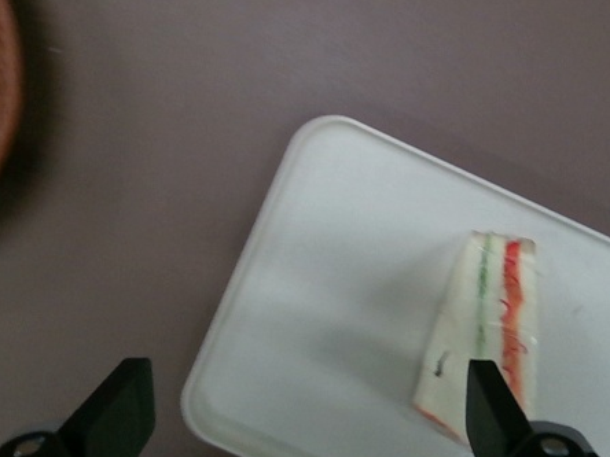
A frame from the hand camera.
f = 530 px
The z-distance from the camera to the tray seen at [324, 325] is 16 inches.
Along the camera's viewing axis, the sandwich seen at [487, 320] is 15 inches out.
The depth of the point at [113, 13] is 15 inches.
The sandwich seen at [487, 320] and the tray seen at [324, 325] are 5 inches apart.
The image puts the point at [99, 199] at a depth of 16 inches.
